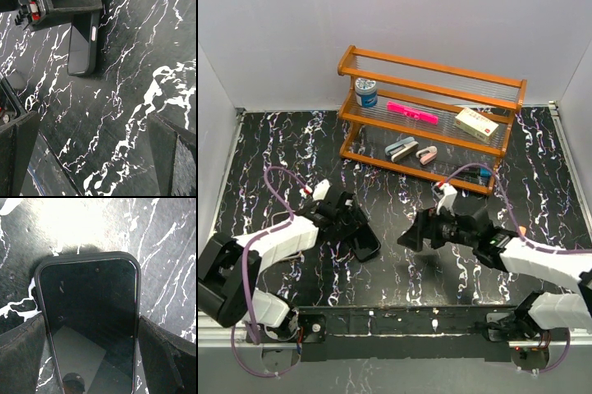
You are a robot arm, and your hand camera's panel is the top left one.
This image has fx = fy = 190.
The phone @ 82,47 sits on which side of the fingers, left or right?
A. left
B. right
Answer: A
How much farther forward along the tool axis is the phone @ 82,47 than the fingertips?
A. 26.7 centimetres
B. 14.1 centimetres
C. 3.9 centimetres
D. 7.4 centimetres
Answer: B
